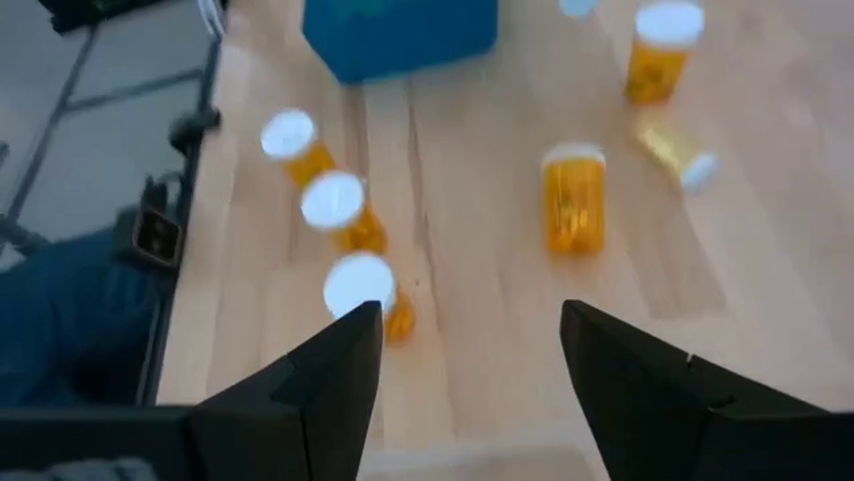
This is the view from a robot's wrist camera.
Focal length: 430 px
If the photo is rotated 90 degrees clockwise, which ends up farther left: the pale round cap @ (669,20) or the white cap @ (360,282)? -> the white cap
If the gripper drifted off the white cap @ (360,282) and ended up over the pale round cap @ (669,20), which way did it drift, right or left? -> right
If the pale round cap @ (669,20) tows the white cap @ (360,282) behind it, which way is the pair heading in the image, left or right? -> right
